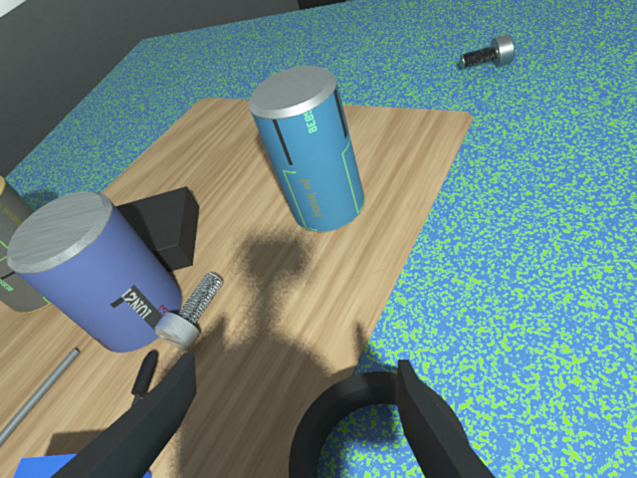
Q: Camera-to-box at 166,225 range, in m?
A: 0.400 meters.
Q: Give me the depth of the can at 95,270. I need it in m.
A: 0.289 meters.
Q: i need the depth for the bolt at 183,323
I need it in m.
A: 0.323 meters.
